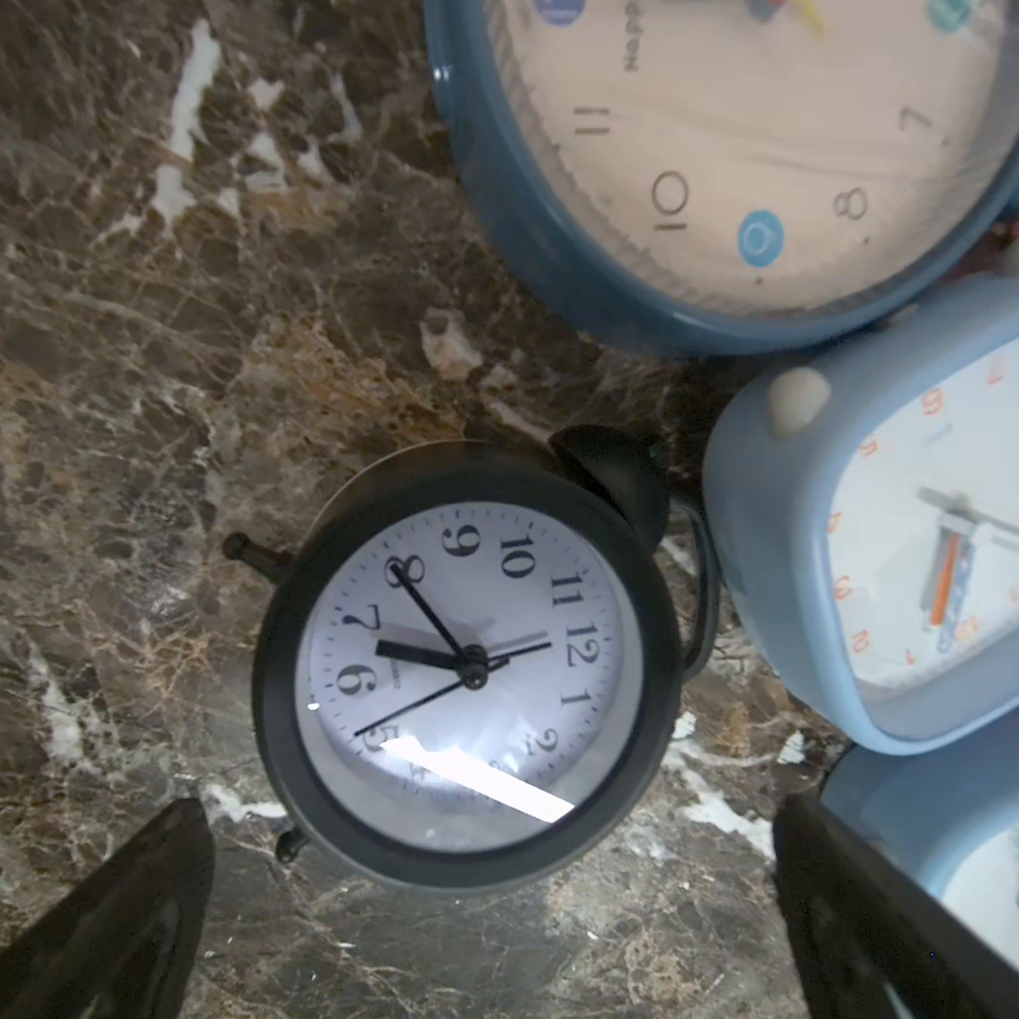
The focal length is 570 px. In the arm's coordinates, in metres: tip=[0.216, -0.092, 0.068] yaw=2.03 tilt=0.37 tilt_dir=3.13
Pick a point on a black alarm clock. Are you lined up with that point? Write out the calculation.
Black alarm clock: at (472, 663)
Where the gripper would land: (470, 749)
Error right in the picture ~ 0.001 m
Error up in the picture ~ 0.017 m
Picture right, in the arm's axes = (cos(yaw), sin(yaw)) = (cos(2.03), sin(2.03)) = (-0.443, 0.896)
Picture up, in the arm's axes = (-sin(yaw), cos(yaw)) = (-0.896, -0.443)
Move = error right * picture right + error up * picture up = 0.001 * (-0.443, 0.896) + 0.017 * (-0.896, -0.443) = (-0.016, -0.007) m
New position = tip + move = (0.216, -0.092) + (-0.016, -0.007) = (0.200, -0.099) m
Distance to move = sqrt((-0.016)**2 + (-0.007)**2) = 0.017 m
Lined up (within 0.02 m)? 0.017 < 0.02, so yes
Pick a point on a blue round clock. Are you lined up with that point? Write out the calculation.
Blue round clock: at (732, 171)
Where the gripper would land: (470, 749)
Error right in the picture ~ 0.054 m
Error up in the picture ~ 0.109 m
Picture right, in the arm's axes = (cos(yaw), sin(yaw)) = (cos(2.03), sin(2.03)) = (-0.443, 0.896)
Picture up, in the arm's axes = (-sin(yaw), cos(yaw)) = (-0.896, -0.443)
Move = error right * picture right + error up * picture up = 0.054 * (-0.443, 0.896) + 0.109 * (-0.896, -0.443) = (-0.122, 0.000) m
New position = tip + move = (0.216, -0.092) + (-0.122, 0.000) = (0.094, -0.092) m
Distance to move = sqrt((-0.122)**2 + 0.000**2) = 0.122 m
Lined up (within 0.02 m)? 0.122 >= 0.02, so no
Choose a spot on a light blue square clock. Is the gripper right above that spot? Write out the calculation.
Light blue square clock: at (936, 479)
Where the gripper would land: (470, 749)
Error right in the picture ~ 0.104 m
Error up in the picture ~ 0.051 m
Picture right, in the arm's axes = (cos(yaw), sin(yaw)) = (cos(2.03), sin(2.03)) = (-0.443, 0.896)
Picture up, in the arm's axes = (-sin(yaw), cos(yaw)) = (-0.896, -0.443)
Move = error right * picture right + error up * picture up = 0.104 * (-0.443, 0.896) + 0.051 * (-0.896, -0.443) = (-0.092, 0.071) m
New position = tip + move = (0.216, -0.092) + (-0.092, 0.071) = (0.124, -0.021) m
Distance to move = sqrt((-0.092)**2 + 0.071**2) = 0.116 m
Lined up (within 0.02 m)? 0.116 >= 0.02, so no
